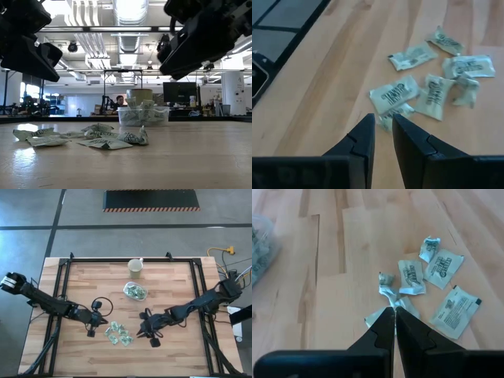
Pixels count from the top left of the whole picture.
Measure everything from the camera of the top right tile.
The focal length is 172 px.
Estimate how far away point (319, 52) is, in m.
0.278
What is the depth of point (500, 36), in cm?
24.0
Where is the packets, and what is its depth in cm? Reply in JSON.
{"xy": [434, 89], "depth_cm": 20.4}
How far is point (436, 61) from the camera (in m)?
0.233
